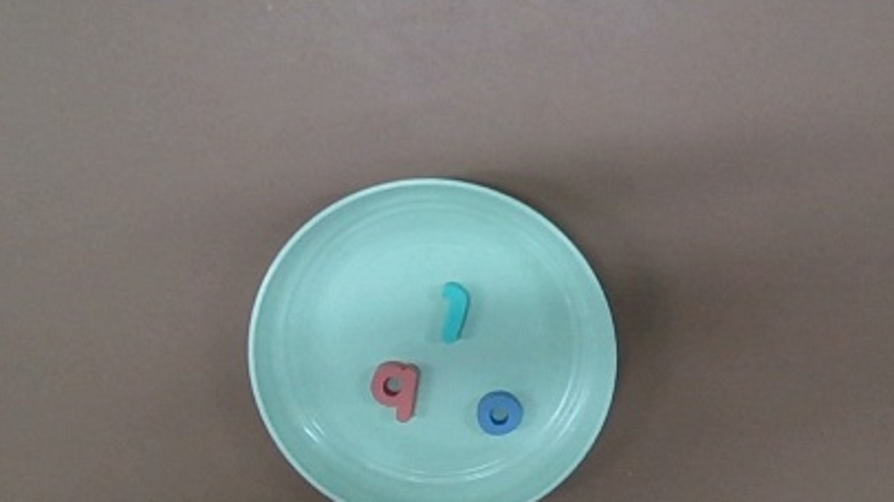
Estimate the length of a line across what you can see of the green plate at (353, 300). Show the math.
Actual span: about 19.7 cm
Edge pixels: (249, 353), (615, 353)
Span in pixels = 615 - 249 = 366 px
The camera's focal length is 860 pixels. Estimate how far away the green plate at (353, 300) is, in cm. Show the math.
Depth = focal length * actual span / span in pixels = 860 * 19.7 / 366 = 46.3 cm
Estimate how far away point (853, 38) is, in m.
0.45
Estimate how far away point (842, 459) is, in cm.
49.3
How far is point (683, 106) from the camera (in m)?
0.46
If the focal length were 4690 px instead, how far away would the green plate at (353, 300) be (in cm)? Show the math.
Depth = focal length * actual span / span in pixels = 4690 * 19.7 / 366 = 252.4 cm
